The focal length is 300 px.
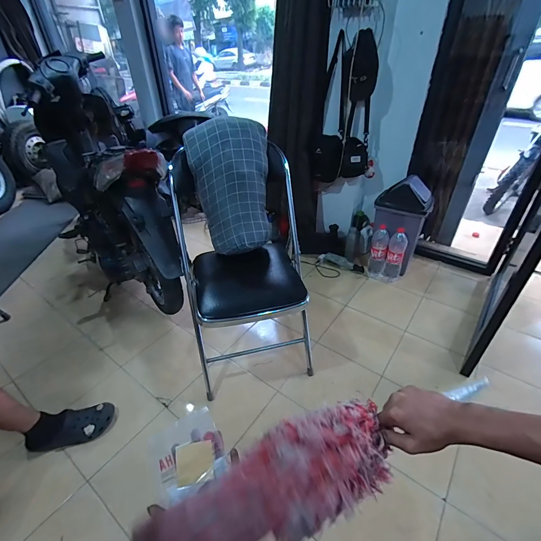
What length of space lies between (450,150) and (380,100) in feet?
1.735

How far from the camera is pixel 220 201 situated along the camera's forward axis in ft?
3.342

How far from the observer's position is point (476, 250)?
2.078m

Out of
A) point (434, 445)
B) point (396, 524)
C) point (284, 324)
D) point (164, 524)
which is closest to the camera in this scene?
point (164, 524)

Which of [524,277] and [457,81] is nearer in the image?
[524,277]

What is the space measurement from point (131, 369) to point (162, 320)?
0.936ft

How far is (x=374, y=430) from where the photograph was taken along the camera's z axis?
42.7 centimetres

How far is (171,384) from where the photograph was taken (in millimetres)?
1184

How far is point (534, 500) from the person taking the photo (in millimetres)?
790

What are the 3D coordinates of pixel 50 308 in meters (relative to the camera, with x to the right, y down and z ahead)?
(-1.087, 0.190, 1.506)

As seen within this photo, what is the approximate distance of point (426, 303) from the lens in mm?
1610

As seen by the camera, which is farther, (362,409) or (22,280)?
(22,280)

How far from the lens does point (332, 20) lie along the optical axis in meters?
1.367

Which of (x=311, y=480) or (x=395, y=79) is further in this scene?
(x=395, y=79)

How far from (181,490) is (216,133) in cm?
93.5

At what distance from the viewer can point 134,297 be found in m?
1.582

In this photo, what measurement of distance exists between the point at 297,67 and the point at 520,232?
1.353 meters

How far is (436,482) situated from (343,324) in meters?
0.656

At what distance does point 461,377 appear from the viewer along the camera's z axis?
1187mm

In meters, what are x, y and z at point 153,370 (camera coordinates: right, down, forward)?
(-0.472, 0.402, 1.229)

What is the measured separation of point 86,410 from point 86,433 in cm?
7.1

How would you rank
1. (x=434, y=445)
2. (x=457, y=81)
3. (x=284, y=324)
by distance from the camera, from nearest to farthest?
(x=434, y=445), (x=284, y=324), (x=457, y=81)

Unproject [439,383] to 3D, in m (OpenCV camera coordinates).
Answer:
(0.652, 0.434, 1.176)
